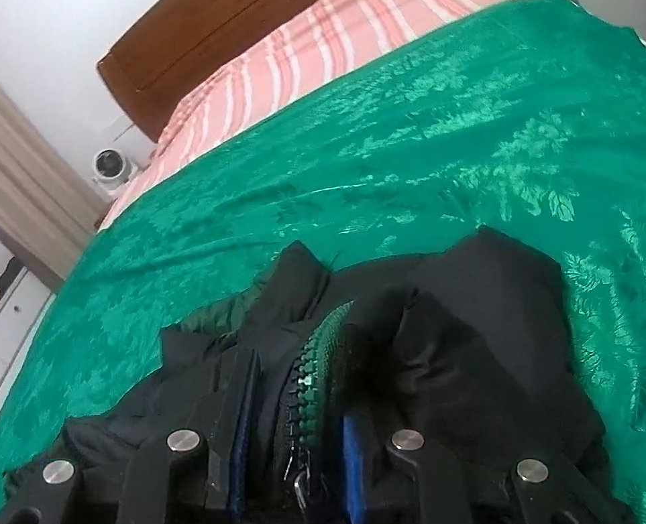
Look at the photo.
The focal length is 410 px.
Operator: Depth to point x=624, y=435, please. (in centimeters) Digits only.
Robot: 18.1
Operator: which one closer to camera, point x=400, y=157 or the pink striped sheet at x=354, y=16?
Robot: point x=400, y=157
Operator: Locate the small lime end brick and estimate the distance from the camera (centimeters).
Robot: can't see any small lime end brick
